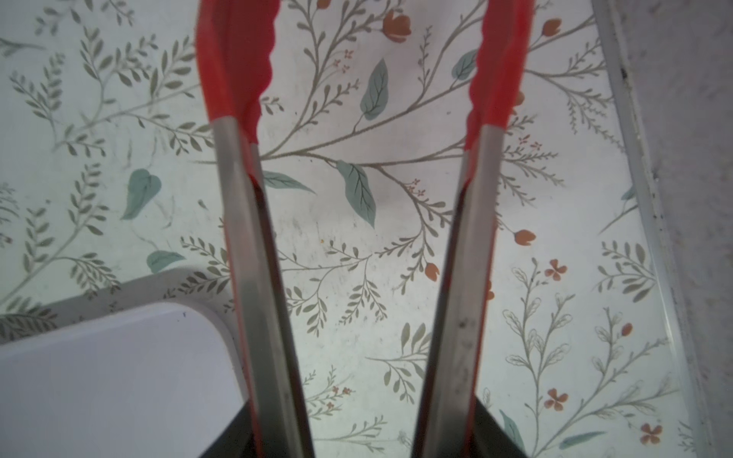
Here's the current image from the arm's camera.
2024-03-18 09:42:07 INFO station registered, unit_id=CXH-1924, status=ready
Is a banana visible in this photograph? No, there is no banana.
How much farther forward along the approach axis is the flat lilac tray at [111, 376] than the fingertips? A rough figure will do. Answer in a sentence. The flat lilac tray at [111, 376] is 0.04 m ahead.
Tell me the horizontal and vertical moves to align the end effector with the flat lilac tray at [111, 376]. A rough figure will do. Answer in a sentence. Move the gripper 0.15 m left and 0.06 m down.
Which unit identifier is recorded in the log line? The recorded unit identifier is CXH-1924.
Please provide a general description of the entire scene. Two metallic gripper fingers with red ends extend over a pale surface patterned with leafy branches and small reddish-brown flowers. A flat, pale object with a rounded corner lies at the lower left, and a plain greyish area borders the patterned surface on the right.
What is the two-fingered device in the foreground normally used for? Grasping and holding objects.
